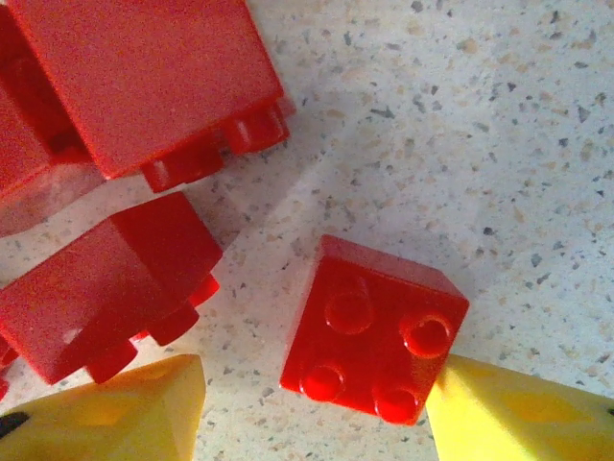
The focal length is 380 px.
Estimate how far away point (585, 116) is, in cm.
8.4
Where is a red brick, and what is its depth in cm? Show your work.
Pixel: (374, 327)
Opposite edges: (304, 312), (446, 357)
Span in the image = √((446 - 304)² + (357 - 312)²) = 149 px
Real span ≈ 3.2 cm
Depth = focal length · real span / span in the image = 380 · 3.2 / 149 = 8.2 cm
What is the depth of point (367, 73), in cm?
8.3
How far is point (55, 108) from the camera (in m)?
0.06
